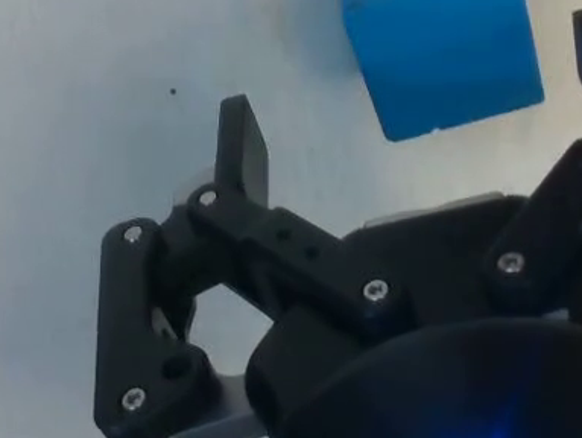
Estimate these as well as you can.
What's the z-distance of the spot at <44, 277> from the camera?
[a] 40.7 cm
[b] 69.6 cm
a
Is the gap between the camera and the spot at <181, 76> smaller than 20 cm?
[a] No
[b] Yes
a
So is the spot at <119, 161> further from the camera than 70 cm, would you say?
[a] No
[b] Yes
a
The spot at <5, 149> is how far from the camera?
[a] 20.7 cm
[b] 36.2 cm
b
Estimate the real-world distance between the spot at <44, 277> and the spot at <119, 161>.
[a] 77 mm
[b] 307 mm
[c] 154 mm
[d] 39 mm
a
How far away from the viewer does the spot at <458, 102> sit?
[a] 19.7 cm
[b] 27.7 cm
b
